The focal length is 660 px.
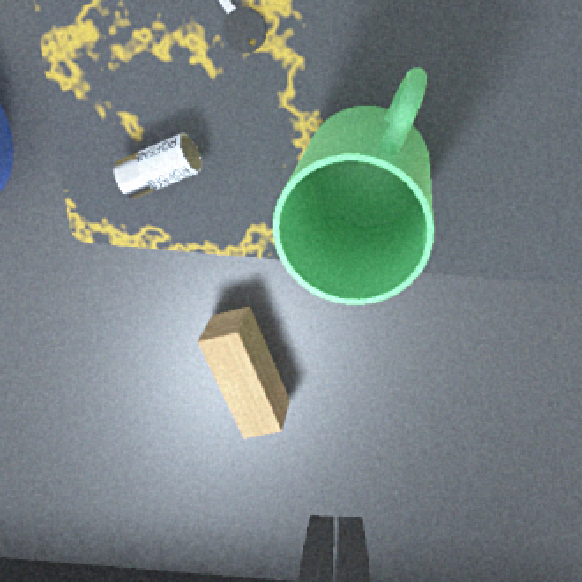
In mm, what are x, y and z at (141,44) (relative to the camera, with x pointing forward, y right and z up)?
(413, -90, 150)

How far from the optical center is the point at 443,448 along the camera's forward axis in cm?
51.8

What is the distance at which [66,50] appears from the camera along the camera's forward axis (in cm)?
42.3

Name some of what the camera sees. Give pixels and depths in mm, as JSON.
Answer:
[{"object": "block", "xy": [246, 373], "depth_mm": 468}, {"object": "mug", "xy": [358, 205], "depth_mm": 431}, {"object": "key", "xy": [237, 18], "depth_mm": 393}, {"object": "battery", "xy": [157, 166], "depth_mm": 420}]

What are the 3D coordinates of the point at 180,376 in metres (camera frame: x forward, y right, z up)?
(0.528, -0.087, -0.068)

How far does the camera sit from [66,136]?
0.449 m

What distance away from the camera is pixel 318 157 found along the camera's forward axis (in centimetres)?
32.1

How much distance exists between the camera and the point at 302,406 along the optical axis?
1.711ft

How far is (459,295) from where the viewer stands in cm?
45.4

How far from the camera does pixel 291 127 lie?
16.53 inches

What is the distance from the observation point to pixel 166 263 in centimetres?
48.2
